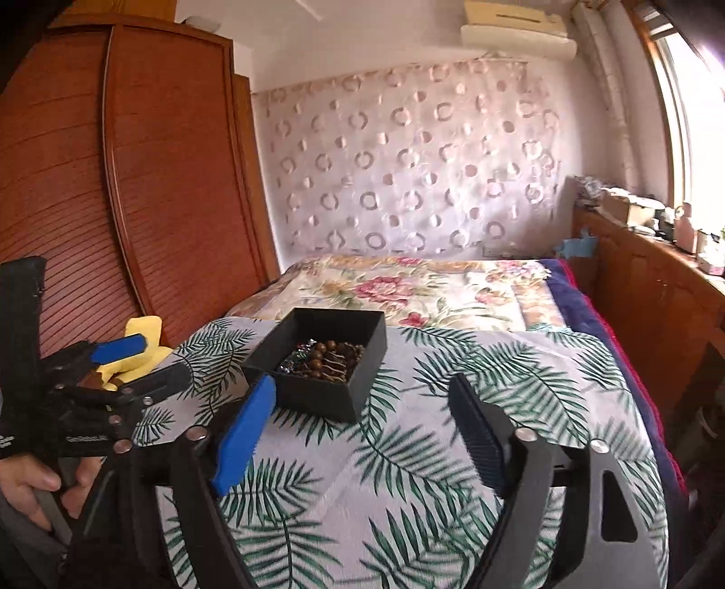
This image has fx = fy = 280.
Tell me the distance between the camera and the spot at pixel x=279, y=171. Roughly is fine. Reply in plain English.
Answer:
The camera is 2.1m from the spot at pixel x=279, y=171.
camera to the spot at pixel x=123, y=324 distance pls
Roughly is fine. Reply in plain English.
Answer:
Approximately 0.7m.
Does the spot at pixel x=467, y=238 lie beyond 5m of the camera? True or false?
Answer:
false
